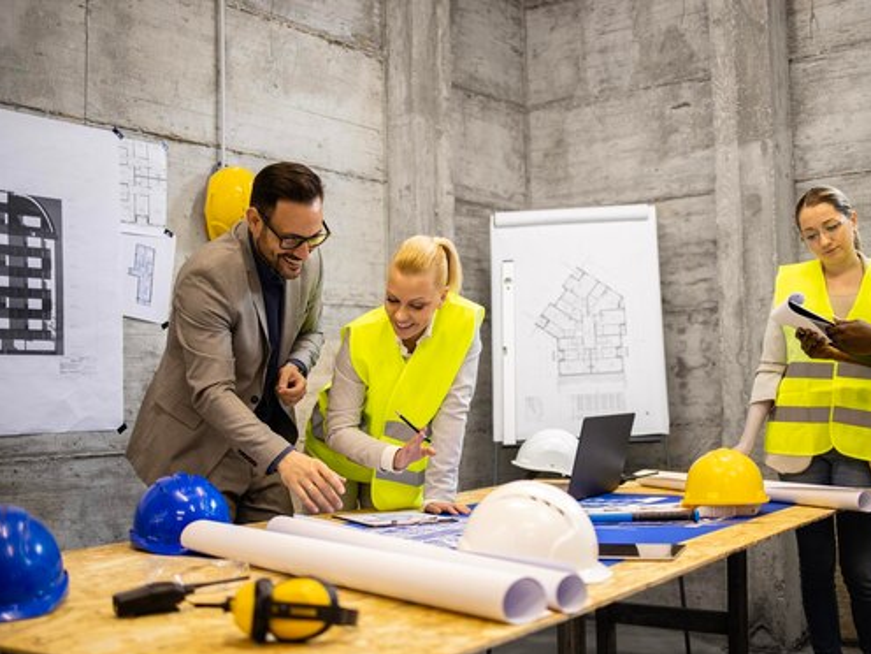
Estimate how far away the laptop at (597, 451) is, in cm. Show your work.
Endpoints: (609, 414), (591, 498)
Physical span: about 28.2 cm
Span in the image = sqrt((609 - 591)^2 + (498 - 414)^2) = 86 px
Focal length: about 1000 px
Distance from the camera = focal length * physical span / span in the image = 1000 * 28.2 / 86 = 327.9 cm
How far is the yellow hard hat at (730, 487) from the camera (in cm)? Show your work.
Endpoints: (682, 498), (768, 498)
Physical span: about 25.3 cm
Span in the image = 768 - 682 = 86 px
Distance from the camera = focal length * physical span / span in the image = 1000 * 25.3 / 86 = 294.2 cm
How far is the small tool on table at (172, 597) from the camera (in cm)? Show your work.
Endpoints: (112, 597), (248, 579)
Physical span: about 23.8 cm
Span in the image = sqrt((248 - 112)^2 + (597 - 579)^2) = 137 px
Distance from the camera = focal length * physical span / span in the image = 1000 * 23.8 / 137 = 173.7 cm
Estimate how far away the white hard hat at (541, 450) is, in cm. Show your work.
Endpoints: (511, 461), (574, 461)
Physical span: about 29.0 cm
Span in the image = 574 - 511 = 63 px
Distance from the camera = focal length * physical span / span in the image = 1000 * 29.0 / 63 = 460.3 cm
